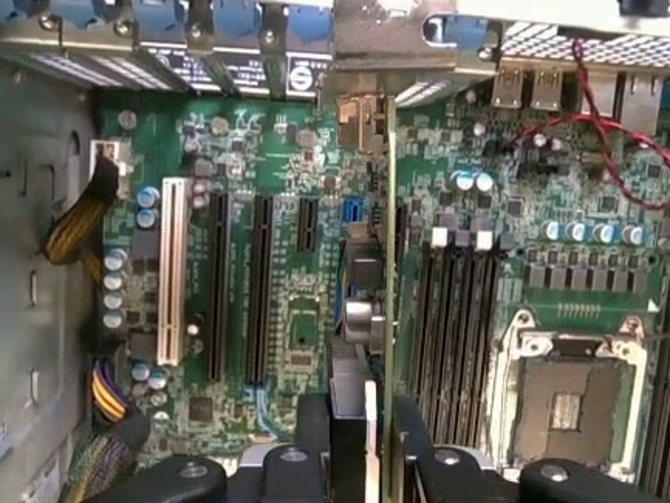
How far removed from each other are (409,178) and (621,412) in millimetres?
162

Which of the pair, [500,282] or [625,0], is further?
[500,282]

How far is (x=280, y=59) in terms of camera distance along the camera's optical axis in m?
0.18

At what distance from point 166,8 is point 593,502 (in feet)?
0.47

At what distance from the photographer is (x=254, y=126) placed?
281 millimetres

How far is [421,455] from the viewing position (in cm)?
11.5

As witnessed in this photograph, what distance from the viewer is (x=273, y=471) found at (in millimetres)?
105

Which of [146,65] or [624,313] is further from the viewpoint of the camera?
[624,313]

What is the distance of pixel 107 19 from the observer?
6.36 inches

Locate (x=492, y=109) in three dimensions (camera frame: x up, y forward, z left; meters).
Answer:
(0.066, 0.286, -0.073)

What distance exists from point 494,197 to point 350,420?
0.19 meters

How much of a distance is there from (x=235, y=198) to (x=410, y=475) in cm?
19.1

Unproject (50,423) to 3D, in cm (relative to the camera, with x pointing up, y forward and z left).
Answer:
(-7.3, 25.1, 12.0)

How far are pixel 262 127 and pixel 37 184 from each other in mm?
102

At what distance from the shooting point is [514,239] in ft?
0.97

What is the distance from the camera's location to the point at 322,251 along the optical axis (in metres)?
0.29

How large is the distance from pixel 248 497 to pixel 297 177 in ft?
0.65

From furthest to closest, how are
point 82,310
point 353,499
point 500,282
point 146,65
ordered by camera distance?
1. point 500,282
2. point 82,310
3. point 146,65
4. point 353,499

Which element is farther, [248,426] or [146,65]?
[248,426]

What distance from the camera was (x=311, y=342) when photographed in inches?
11.63

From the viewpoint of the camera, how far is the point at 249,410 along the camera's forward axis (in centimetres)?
29.6

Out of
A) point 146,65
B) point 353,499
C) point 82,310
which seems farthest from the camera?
point 82,310

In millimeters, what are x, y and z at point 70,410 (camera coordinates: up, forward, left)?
(-73, 272, 121)
